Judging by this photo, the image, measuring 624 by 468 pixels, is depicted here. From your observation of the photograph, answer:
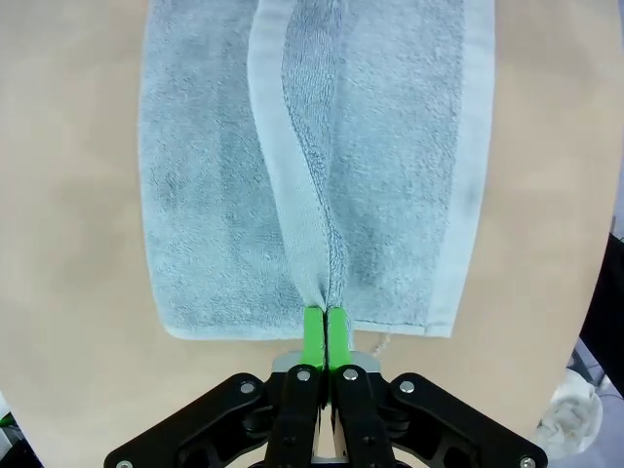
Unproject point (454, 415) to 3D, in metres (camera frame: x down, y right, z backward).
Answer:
(0.047, 0.039, -0.083)

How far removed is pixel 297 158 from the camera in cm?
15.7

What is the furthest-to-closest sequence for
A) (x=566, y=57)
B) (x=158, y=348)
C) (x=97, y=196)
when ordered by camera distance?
(x=158, y=348) > (x=97, y=196) > (x=566, y=57)

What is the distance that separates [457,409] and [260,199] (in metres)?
0.147

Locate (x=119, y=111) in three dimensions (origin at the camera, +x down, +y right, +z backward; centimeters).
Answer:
(-8.1, -11.9, -18.4)

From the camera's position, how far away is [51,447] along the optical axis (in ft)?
1.008

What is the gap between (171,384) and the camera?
0.797 feet

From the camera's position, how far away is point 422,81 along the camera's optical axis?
0.169 metres

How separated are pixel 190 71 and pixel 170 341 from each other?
178 mm

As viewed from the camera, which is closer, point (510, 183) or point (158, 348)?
point (510, 183)

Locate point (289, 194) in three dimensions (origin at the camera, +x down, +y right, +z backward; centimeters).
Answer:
(-2.2, -1.1, -16.1)

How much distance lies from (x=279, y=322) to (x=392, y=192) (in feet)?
0.341

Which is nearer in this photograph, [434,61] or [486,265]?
[434,61]

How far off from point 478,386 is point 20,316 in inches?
15.59

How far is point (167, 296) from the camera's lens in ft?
0.716

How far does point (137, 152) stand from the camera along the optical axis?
0.191 m

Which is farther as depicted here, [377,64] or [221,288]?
[221,288]

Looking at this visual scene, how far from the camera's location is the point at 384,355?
221 millimetres

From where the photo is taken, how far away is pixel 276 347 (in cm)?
22.4

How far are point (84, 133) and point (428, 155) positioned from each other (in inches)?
8.41

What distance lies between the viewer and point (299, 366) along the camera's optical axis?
0.356 feet

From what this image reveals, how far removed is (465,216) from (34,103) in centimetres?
30.2

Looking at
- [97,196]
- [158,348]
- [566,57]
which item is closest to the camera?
[566,57]
